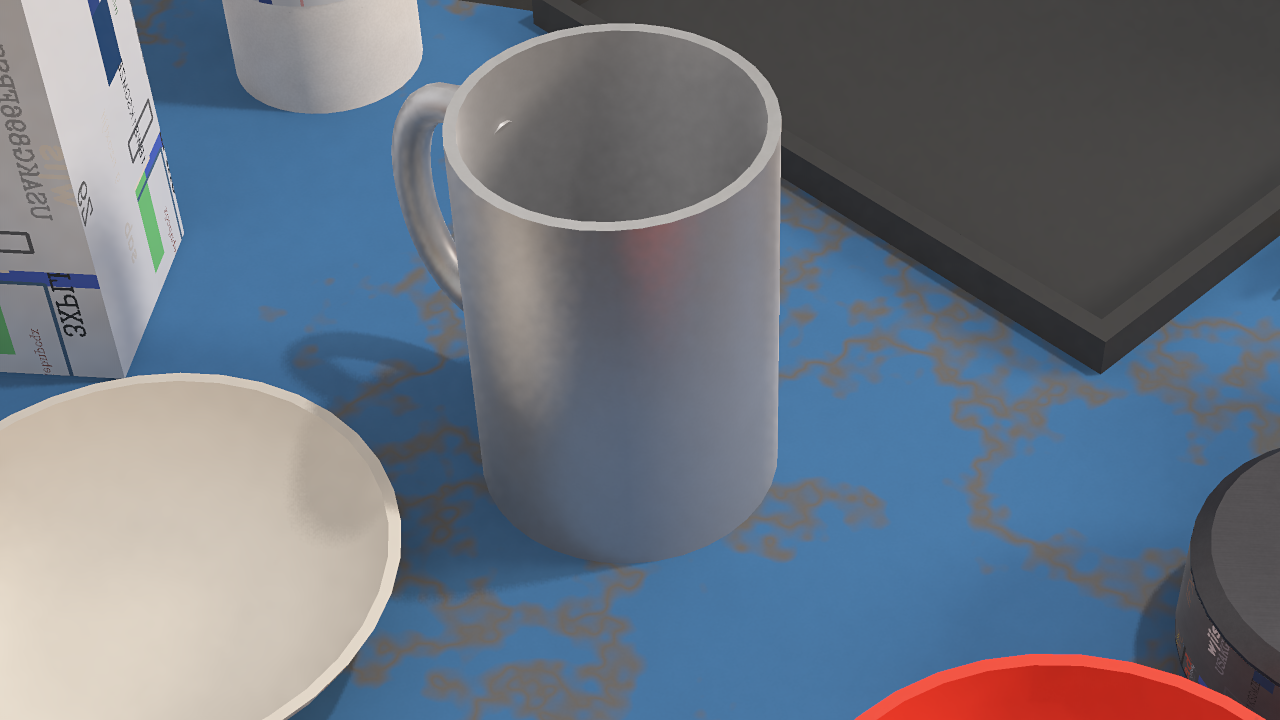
Query: Please report the distance between the lens and the mug at pixel [610, 314]. Measure in inches.
Result: 19.2 inches.
Query: Please report the distance between the lens and the point at [390, 504]. Measure in inches.
Result: 20.7 inches.
Query: Please report the distance between the lens and the point at [959, 597]. Measure in inches.
Result: 21.0 inches.
Query: Please report the distance between the lens and the point at [1143, 512]. Measure in inches.
Result: 21.7 inches.
Query: Please report the distance between the lens and the point at [166, 241]. Measure in inches.
Result: 24.7 inches.
Query: Please report the distance between the lens and the point at [1082, 347]. Measure in inches.
Result: 23.1 inches.
Query: What is the depth value of the point at [783, 399] (inches)?
Result: 23.0 inches.
Query: Measure the straight-line distance from the point at [959, 597] to the mug at pixel [610, 314]. Measure in inches.
Result: 4.6 inches.
